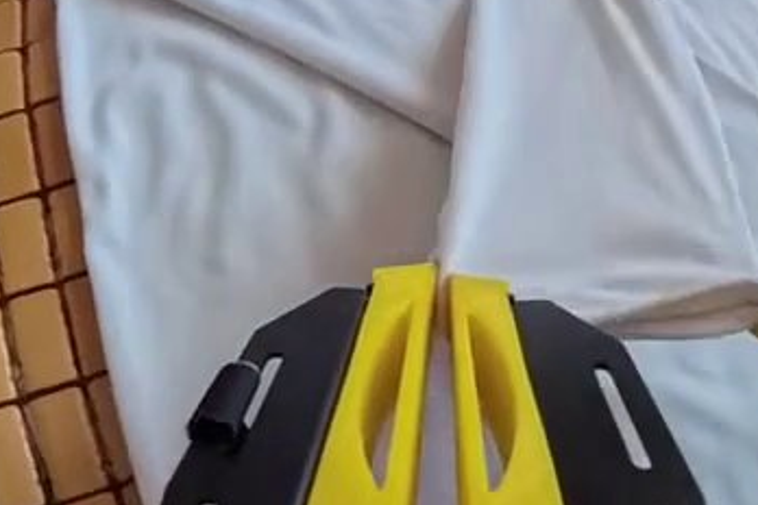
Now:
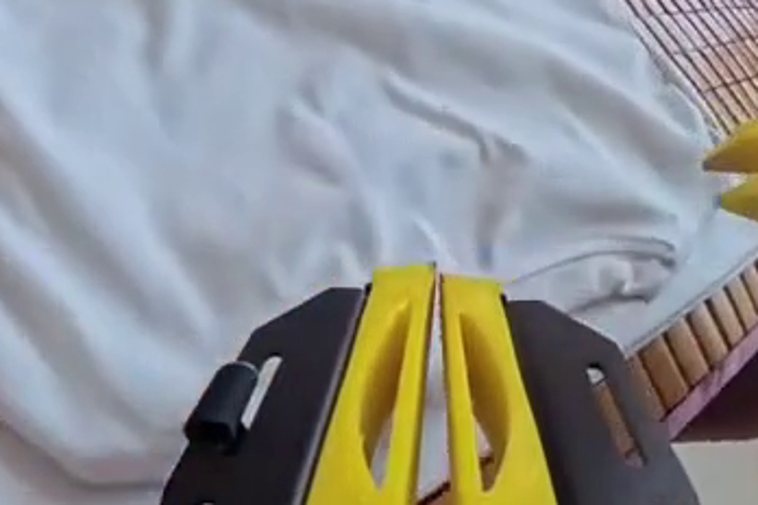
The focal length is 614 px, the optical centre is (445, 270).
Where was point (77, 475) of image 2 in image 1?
hidden
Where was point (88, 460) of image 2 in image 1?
hidden
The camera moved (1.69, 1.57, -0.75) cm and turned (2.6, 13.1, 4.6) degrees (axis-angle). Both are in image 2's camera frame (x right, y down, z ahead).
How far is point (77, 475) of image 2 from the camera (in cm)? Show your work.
Same point in image 1: hidden, so can't triangulate
Depth ~ 19.5 cm
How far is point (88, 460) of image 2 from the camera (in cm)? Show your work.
Same point in image 1: hidden, so can't triangulate
Depth ~ 19.9 cm
